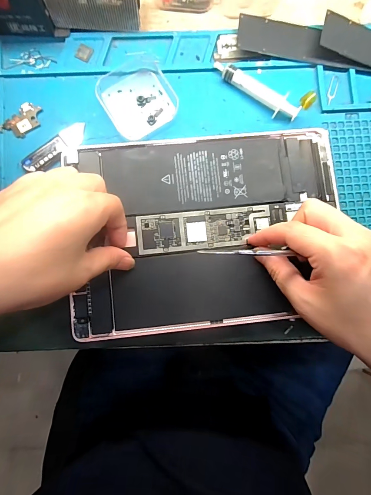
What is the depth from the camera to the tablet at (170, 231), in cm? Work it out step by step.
Edges: (77, 169), (332, 169)
True size across the view ~ 23.3 cm
Size in the image = 332 - 77 = 255 px
Focal length ~ 290 px
Depth = focal length * true size / size in the image = 290 * 23.3 / 255 = 26.5 cm
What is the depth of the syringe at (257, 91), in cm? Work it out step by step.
Edges: (216, 62), (294, 119)
True size across the view ~ 9.2 cm
Size in the image = sqrt((294 - 216)**2 + (119 - 62)**2) = 97 px
Depth = focal length * true size / size in the image = 290 * 9.2 / 97 = 27.5 cm
